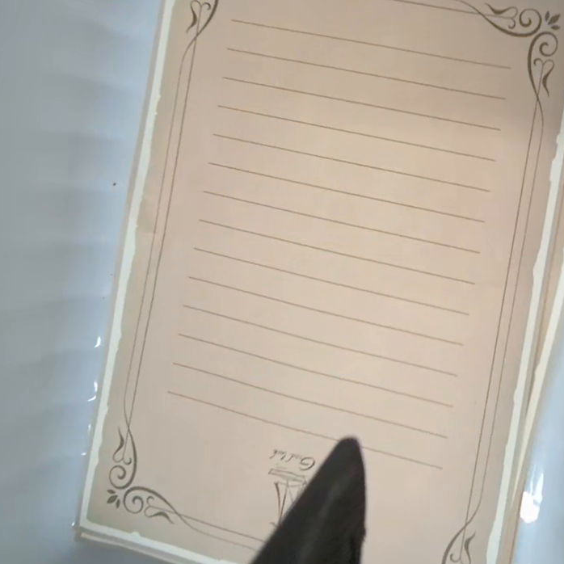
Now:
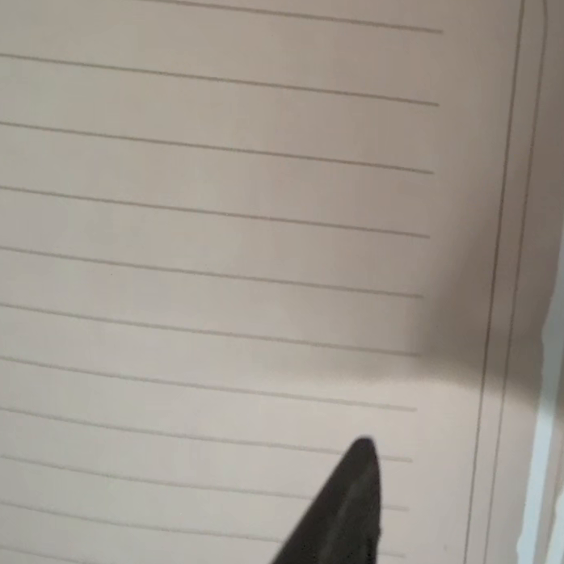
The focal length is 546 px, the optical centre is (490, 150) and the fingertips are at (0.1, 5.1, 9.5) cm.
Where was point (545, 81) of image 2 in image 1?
[541, 153]
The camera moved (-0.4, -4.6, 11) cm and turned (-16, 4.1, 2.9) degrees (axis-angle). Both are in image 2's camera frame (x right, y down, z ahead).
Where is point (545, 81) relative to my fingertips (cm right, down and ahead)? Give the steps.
Match in image 1: (541, 153)
Lens distortion: small, but non-square pixels can throw off triangulation
Estimated depth ≈ 9.3 cm
Right of the camera = (x - centre x) × depth / focal length = (545 - 490) × 9.3 / 546 = 0.9 cm
Down from the camera = (y - centre y) × depth / focal length = (81 - 150) × 9.3 / 546 = -1.2 cm
From the fingertips = (right, down, depth) - fingertips = (0.9, -1.2, 9.3) - (0.1, 5.1, 9.5) = (0.8, -6.3, -0.2) cm
Between the fingers? no
